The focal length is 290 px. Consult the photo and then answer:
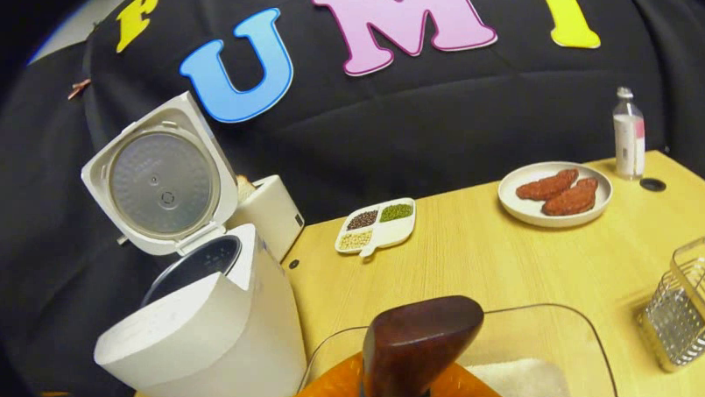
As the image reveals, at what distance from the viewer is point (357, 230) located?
54.1 cm

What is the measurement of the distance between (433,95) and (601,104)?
0.455m

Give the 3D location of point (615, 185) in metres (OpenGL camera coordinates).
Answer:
(0.462, 0.045, -0.340)

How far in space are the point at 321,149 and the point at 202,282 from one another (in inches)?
20.35

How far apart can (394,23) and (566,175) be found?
511 millimetres

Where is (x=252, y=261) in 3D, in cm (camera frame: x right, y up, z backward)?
(-11.1, -7.4, -28.8)

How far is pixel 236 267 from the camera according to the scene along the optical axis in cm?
28.0

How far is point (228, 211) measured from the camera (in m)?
0.396

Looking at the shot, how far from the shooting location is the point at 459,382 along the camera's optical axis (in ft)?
0.279

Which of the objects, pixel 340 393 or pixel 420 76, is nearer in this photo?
pixel 340 393

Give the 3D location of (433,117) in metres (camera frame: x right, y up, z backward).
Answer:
(0.178, 0.211, -0.601)

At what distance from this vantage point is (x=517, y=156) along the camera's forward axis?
1.953 ft

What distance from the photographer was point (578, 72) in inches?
17.92

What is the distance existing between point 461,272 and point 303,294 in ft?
0.835

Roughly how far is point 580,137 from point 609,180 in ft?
0.959

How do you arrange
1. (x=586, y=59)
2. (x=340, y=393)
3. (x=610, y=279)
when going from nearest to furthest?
1. (x=340, y=393)
2. (x=610, y=279)
3. (x=586, y=59)

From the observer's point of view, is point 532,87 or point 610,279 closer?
point 610,279

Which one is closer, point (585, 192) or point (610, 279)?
point (610, 279)

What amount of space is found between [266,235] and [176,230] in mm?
192

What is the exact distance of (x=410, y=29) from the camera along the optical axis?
0.513m

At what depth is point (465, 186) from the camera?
65.9cm

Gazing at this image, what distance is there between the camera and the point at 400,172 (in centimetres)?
67.7

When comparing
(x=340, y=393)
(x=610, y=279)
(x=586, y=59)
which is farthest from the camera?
(x=586, y=59)
